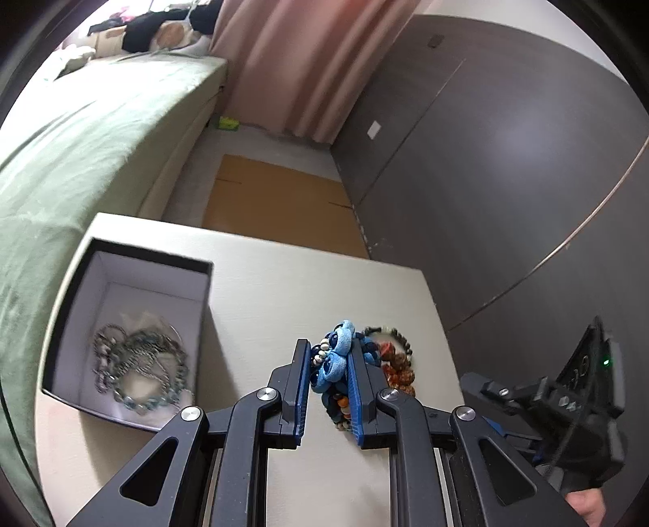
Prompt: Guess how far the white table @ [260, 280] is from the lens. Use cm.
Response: Roughly 23.3 cm.

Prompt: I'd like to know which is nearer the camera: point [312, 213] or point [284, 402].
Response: Point [284, 402], I think.

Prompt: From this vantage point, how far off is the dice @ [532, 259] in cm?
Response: I'd need a view that shows the dice, and this one doesn't.

